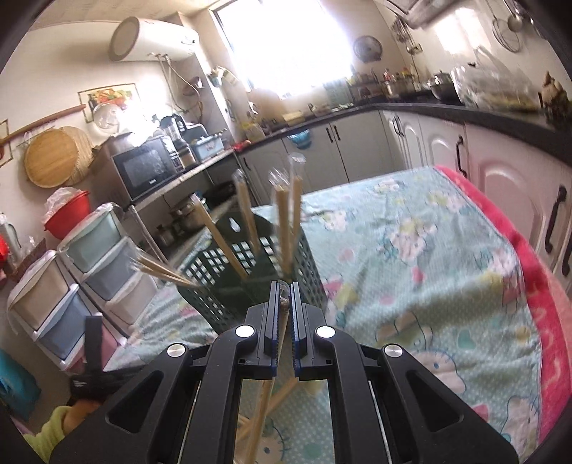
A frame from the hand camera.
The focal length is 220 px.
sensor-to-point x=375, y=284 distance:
28.4 centimeters
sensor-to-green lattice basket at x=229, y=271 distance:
28.0 centimeters
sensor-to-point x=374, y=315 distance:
23.8 centimeters
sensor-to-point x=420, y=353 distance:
17.3 centimeters
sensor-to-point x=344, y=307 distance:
27.0 centimeters
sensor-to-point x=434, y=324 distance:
19.2 centimeters
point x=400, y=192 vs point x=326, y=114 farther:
point x=326, y=114
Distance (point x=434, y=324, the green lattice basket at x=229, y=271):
26.4 centimeters
